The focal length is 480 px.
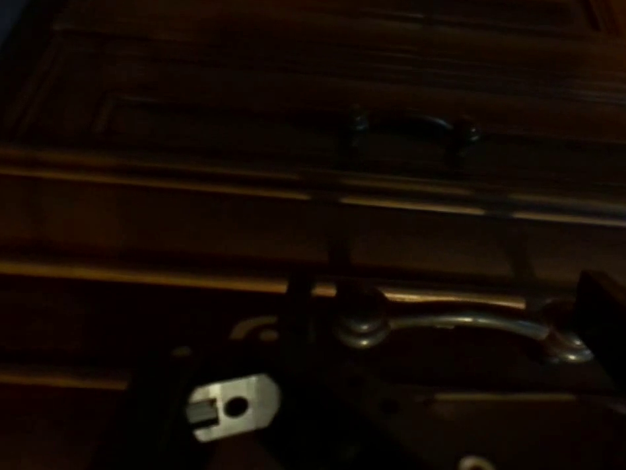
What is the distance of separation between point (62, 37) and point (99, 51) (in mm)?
33

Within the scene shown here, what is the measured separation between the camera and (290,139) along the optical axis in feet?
1.049

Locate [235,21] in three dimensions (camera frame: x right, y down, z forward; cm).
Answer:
(-6.1, -17.0, 39.2)

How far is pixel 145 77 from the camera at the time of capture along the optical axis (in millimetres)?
351

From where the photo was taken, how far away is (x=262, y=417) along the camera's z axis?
0.118 meters

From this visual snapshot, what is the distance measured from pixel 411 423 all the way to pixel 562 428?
0.031 m

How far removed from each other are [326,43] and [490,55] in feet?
0.435

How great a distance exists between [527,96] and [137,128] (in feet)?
0.910

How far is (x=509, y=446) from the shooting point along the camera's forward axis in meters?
0.080

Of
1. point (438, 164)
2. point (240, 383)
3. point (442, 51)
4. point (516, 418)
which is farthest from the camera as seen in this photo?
point (442, 51)

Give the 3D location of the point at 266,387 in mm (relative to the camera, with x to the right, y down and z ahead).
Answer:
(-11, 36, 116)

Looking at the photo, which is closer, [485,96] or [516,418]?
[516,418]

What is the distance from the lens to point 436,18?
16.19 inches

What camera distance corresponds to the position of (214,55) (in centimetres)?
36.6

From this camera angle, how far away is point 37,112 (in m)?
0.328

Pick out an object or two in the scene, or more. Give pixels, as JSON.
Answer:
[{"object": "curved metal handle", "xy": [467, 320]}]

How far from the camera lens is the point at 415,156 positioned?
1.029 ft
